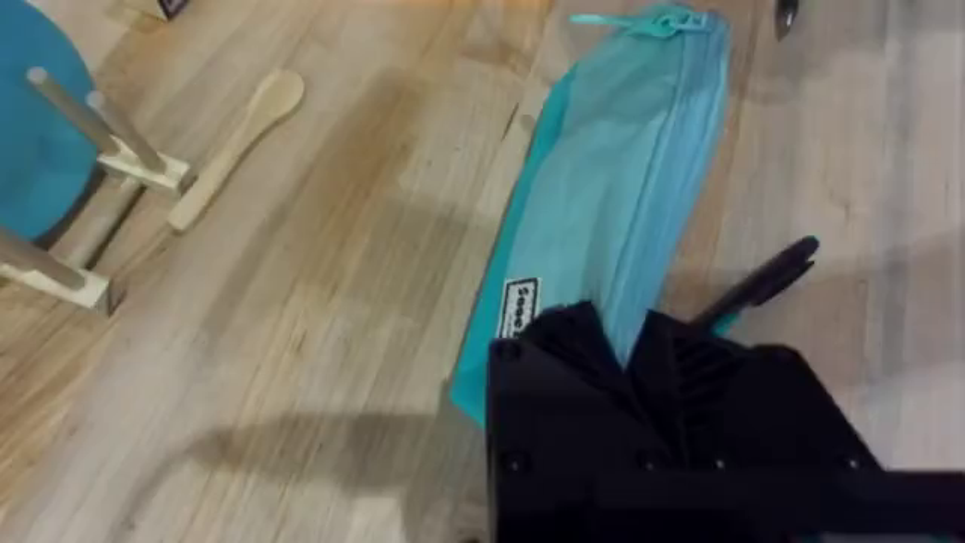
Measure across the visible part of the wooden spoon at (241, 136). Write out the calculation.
True size ≈ 11.1 cm
Opposite edges: (167, 220), (297, 74)
Size in the image = √((297 - 167)² + (220 - 74)²) = 195 px
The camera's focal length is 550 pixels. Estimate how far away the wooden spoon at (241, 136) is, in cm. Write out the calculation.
Depth = focal length · true size / size in the image = 550 · 11.1 / 195 = 31.3 cm
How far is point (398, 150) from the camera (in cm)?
31.4
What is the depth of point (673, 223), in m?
0.19
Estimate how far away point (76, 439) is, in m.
0.24
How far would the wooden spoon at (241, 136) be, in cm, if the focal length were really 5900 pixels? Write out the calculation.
Depth = focal length · true size / size in the image = 5900 · 11.1 / 195 = 335.8 cm
